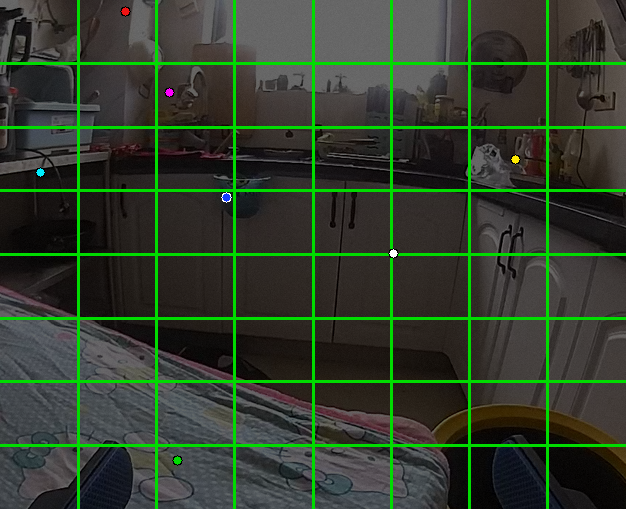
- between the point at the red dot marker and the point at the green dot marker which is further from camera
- The point at the red dot marker.
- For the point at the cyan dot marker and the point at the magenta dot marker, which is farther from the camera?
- The point at the magenta dot marker.
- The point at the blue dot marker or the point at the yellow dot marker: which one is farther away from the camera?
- The point at the yellow dot marker.
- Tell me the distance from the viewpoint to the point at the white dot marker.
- 1.5 metres.
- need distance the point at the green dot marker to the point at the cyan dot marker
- 1.6 metres.
